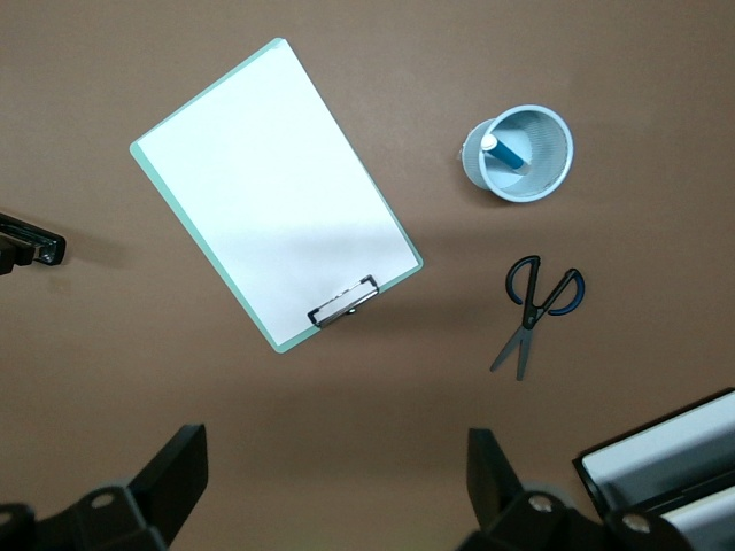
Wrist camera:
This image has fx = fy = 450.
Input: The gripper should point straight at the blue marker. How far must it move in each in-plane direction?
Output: Go 123mm right and 152mm up.
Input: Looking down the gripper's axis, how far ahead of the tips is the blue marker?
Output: Approx. 257mm.
